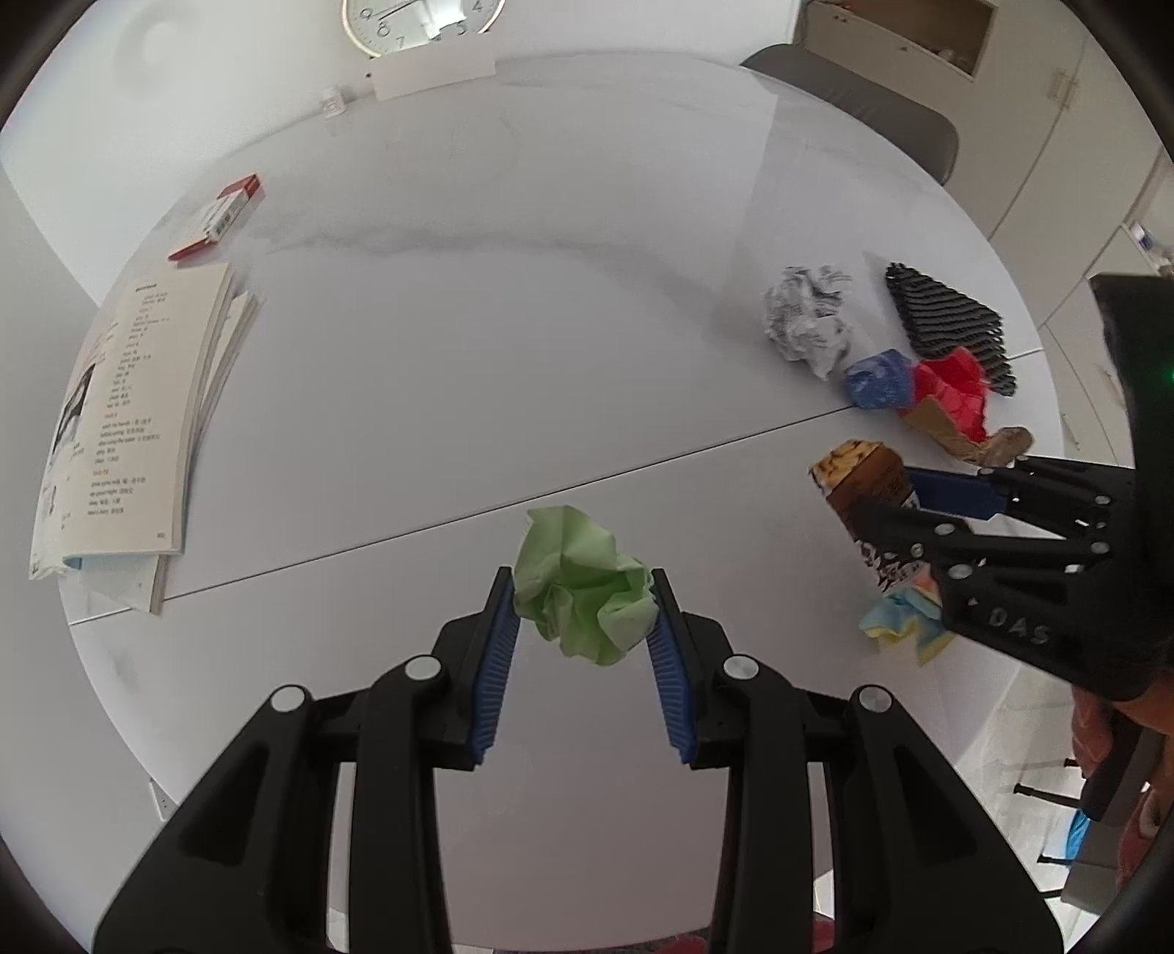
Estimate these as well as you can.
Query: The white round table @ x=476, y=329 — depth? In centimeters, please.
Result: 25.9
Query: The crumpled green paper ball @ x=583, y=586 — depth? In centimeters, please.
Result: 10.3
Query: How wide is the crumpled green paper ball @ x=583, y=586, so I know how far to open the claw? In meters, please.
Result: 0.038
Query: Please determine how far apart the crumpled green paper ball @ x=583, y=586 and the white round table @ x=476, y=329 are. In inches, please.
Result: 8.0
